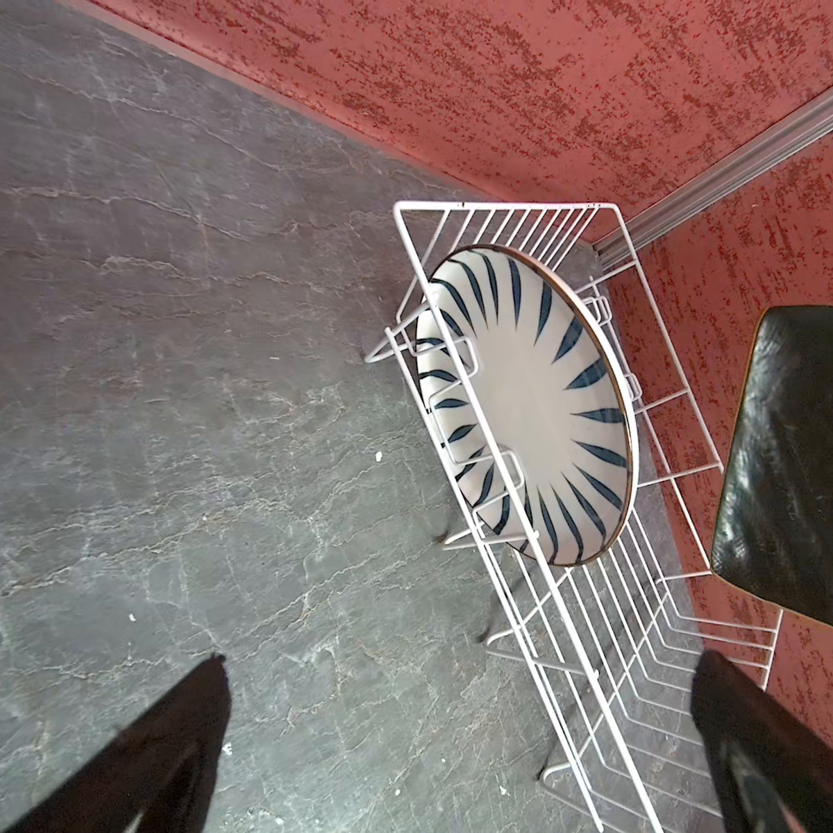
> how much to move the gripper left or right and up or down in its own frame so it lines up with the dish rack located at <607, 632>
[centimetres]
The in-plane displacement from the gripper axis to the dish rack located at <607, 632> amounts to 15.2 cm to the right and 30.9 cm down.
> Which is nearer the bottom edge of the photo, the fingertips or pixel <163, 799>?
Pixel <163, 799> is closer to the bottom edge than the fingertips.
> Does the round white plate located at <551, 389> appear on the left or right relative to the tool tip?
Right, I think.
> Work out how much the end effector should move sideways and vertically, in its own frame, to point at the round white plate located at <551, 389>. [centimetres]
The gripper should go 5.7 cm to the right and 2.5 cm down.
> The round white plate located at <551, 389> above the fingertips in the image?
Yes.
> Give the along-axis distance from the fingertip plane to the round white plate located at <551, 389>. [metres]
0.193 m or so.
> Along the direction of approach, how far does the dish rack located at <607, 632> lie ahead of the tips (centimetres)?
I'd say 26.8 cm.
